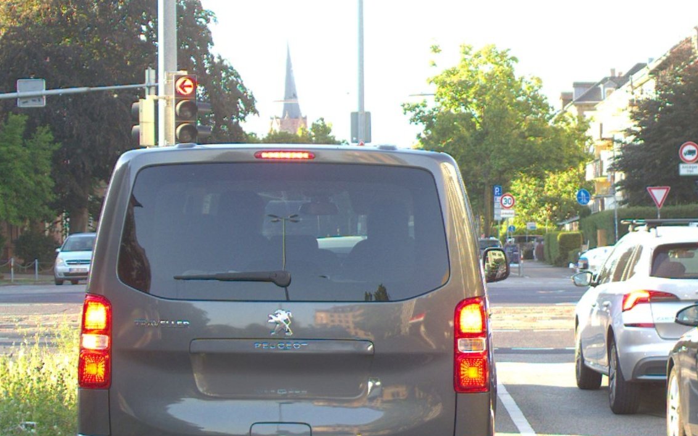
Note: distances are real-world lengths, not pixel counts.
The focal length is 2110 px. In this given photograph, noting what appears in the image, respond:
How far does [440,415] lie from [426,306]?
1.54 ft

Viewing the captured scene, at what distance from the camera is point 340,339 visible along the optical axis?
29.1ft

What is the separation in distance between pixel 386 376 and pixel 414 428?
0.25 meters

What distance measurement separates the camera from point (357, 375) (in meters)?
8.97

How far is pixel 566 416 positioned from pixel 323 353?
8.63 meters

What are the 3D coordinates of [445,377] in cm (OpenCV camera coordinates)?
(41, 67, 893)

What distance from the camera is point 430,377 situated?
895cm

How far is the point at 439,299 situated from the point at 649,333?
320 inches

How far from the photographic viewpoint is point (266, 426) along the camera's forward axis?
8.91m

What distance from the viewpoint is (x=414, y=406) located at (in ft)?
29.2

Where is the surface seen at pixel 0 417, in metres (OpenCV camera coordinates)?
(-2.32, 1.32, 14.10)

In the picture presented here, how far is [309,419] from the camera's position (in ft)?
29.2

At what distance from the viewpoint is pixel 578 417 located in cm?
1723

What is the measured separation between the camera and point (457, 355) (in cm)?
895

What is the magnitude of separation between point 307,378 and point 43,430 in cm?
529

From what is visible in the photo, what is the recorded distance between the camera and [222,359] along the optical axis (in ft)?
29.3

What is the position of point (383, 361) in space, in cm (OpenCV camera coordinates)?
(15, 60, 890)

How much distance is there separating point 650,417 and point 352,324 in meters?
8.74
